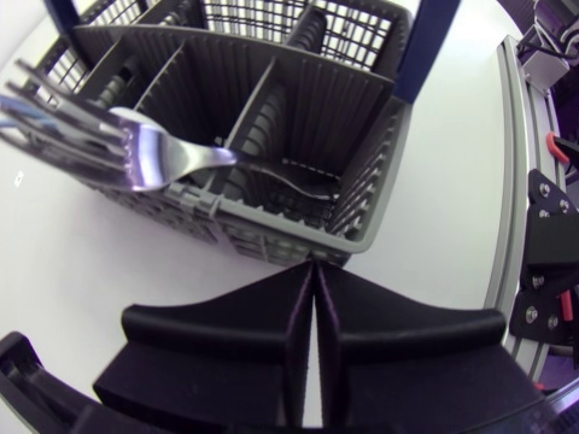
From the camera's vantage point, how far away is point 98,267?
0.618ft

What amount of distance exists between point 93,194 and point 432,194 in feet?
1.00

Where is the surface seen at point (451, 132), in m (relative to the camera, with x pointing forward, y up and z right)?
(0.235, 0.086, 0.166)

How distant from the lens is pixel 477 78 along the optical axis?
0.26 metres

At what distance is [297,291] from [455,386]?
0.154 feet

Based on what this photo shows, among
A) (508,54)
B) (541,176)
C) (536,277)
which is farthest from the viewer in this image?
(508,54)

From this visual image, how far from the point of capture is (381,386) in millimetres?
34

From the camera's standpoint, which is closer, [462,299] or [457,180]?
[462,299]

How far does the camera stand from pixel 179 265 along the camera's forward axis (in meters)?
0.19

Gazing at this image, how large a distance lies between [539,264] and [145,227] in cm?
31.5

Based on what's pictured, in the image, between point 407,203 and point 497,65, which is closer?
point 407,203

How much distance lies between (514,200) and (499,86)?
19.6 centimetres

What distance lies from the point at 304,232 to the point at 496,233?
0.22 m

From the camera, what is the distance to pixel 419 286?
0.20m

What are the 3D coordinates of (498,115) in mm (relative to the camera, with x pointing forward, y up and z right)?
(249, 124, 259)

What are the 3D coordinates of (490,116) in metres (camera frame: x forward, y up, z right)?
(0.247, 0.118, 0.240)

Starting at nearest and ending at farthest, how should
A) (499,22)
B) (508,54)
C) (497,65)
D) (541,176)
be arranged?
1. (541,176)
2. (508,54)
3. (497,65)
4. (499,22)

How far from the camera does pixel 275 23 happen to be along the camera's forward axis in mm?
196

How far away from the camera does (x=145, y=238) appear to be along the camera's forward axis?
197mm

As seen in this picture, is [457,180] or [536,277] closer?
[536,277]

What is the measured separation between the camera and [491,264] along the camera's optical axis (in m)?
0.20

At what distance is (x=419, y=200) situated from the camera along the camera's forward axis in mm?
215

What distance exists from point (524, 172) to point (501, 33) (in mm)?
368
